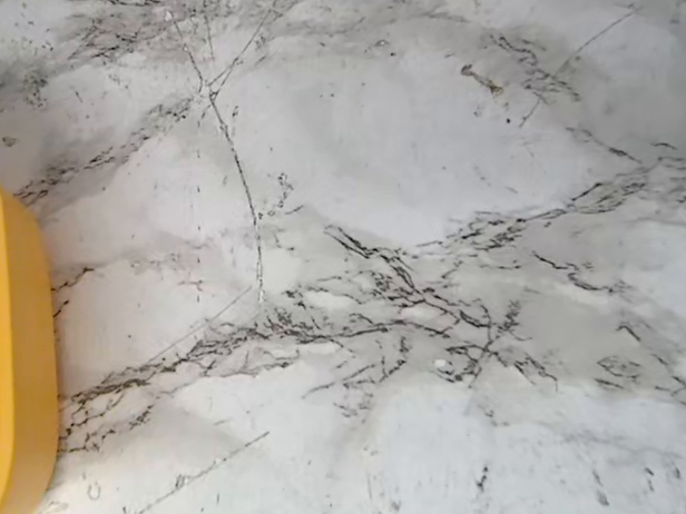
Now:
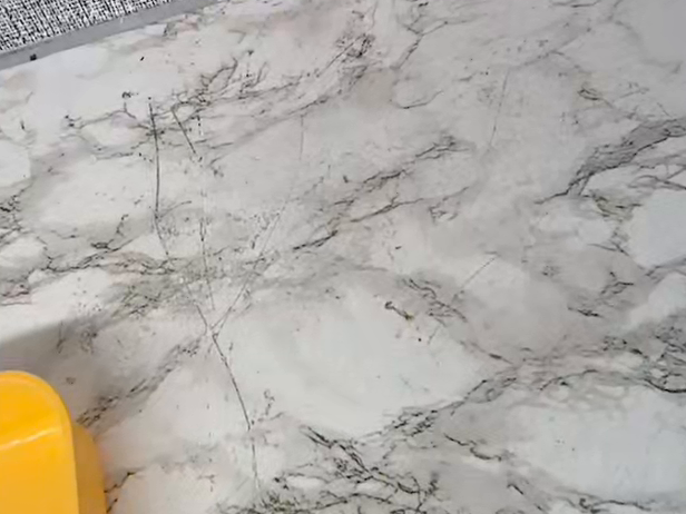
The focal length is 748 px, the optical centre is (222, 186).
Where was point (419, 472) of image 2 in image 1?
[492, 299]
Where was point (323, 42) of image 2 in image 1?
out of view
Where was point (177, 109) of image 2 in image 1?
out of view
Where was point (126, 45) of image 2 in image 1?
out of view
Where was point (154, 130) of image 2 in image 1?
out of view
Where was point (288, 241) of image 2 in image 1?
out of view
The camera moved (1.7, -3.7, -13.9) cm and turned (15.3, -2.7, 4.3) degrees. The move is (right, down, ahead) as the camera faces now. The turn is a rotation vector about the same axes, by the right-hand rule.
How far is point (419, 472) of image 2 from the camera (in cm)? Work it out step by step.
In image 1: (492, 299)
Lens distortion: small, but non-square pixels can throw off triangulation
Depth by eye ≈ 40.5 cm
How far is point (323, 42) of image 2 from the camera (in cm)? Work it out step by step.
In image 1: out of view, so can't triangulate
Depth by eye ≈ 57.4 cm
